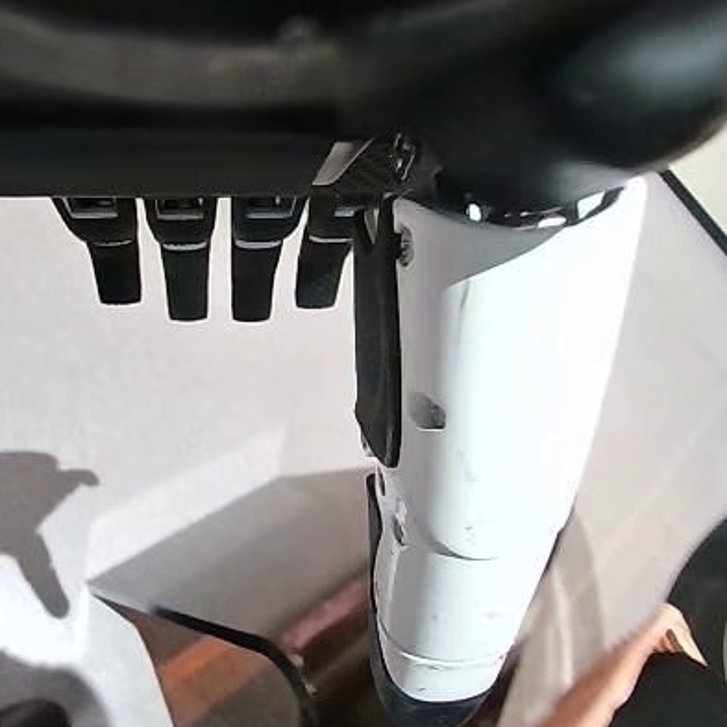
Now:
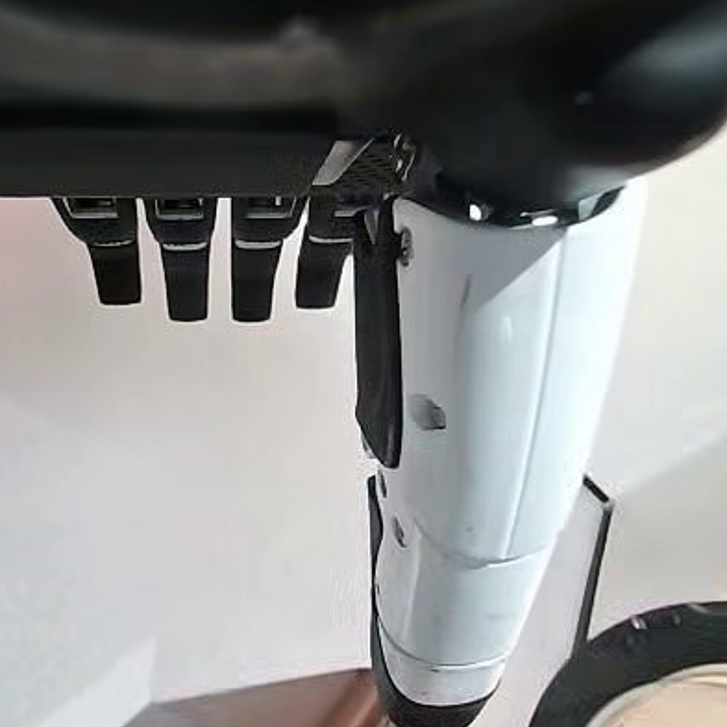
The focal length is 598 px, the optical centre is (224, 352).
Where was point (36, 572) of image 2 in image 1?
[172, 348]
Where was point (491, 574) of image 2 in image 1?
on the gripper
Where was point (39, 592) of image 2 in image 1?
[176, 366]
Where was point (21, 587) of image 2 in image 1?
[159, 359]
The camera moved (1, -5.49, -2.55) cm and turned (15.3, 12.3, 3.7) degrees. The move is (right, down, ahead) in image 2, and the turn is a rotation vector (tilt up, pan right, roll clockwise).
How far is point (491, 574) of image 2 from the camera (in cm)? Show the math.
Same point in image 1: it moves with the camera, so can't triangulate
Estimated depth ≈ 9.5 cm
